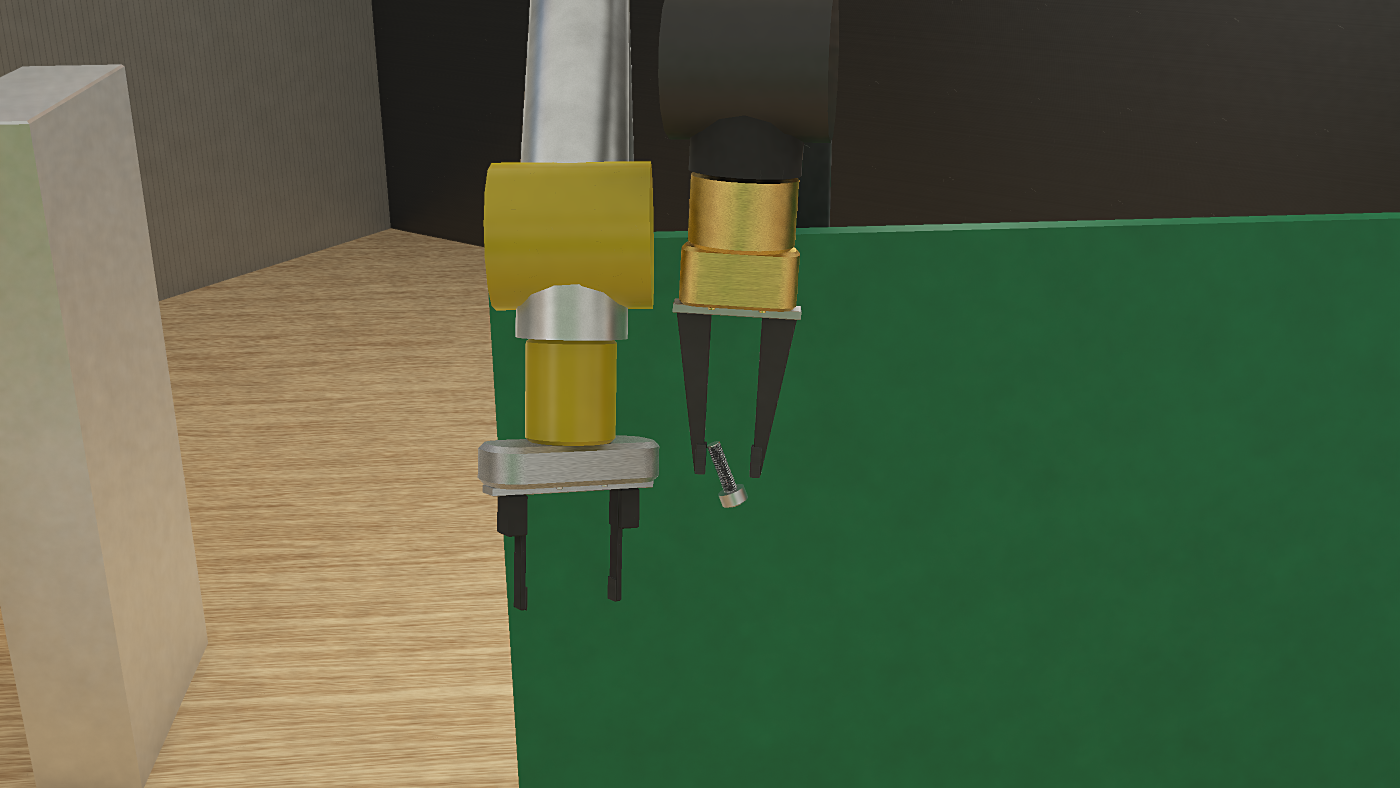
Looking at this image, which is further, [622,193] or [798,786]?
[798,786]

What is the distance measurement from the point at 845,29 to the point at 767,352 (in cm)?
398.5

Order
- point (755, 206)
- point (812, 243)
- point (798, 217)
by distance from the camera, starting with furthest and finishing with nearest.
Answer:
point (798, 217) → point (812, 243) → point (755, 206)

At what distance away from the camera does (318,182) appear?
19.482 ft

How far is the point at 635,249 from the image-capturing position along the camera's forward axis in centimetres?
101.1

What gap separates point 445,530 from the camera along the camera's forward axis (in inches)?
147.35

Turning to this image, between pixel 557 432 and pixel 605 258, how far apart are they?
12.3cm

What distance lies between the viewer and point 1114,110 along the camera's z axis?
443.5 cm

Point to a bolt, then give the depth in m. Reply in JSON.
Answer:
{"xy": [731, 489], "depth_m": 1.069}

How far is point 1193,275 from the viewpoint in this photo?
4.443ft

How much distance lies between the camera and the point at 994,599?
146.2 centimetres

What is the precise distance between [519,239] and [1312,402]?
79.5 cm

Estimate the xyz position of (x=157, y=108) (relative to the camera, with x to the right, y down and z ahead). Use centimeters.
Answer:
(-186.0, -97.9, 527.2)

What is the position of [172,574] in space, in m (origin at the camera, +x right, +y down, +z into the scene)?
(-1.031, 0.353, 3.005)

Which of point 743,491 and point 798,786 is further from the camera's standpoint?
point 798,786

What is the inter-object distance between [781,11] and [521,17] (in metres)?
4.807

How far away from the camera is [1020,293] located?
1.350 m

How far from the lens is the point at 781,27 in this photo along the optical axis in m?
0.951
